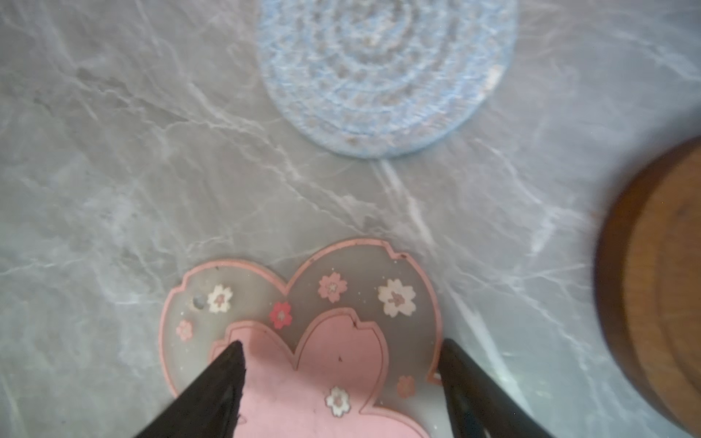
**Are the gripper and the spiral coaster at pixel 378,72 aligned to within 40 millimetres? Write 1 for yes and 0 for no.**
0

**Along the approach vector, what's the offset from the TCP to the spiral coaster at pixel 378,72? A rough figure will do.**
5 centimetres or so.

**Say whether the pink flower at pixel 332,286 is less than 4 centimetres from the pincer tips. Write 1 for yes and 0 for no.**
1

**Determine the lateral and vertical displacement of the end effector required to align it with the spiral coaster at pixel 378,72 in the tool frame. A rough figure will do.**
Move 2 centimetres right and 9 centimetres up.

